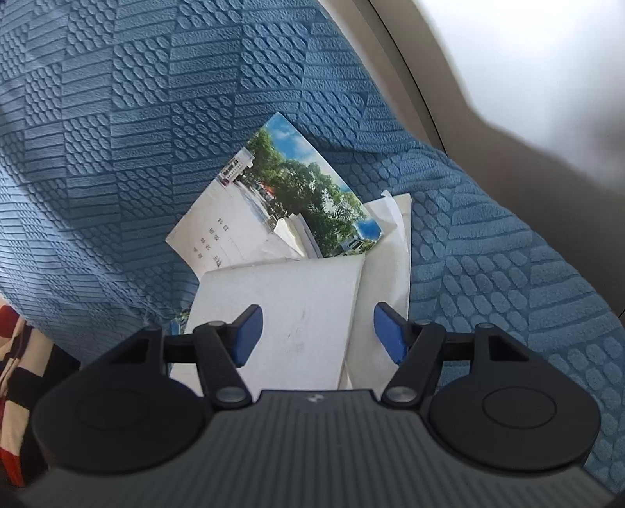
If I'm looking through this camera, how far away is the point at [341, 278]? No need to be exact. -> The point at [341, 278] sits about 7 inches away.
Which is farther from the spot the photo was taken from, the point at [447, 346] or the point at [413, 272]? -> The point at [413, 272] is the more distant one.
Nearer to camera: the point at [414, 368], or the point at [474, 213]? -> I'd say the point at [414, 368].
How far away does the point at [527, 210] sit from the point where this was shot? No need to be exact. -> Roughly 11 inches from the viewpoint.
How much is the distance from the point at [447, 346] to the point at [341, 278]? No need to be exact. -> Straight line: 4 inches.
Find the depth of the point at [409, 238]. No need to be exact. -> Roughly 7 inches from the viewpoint.
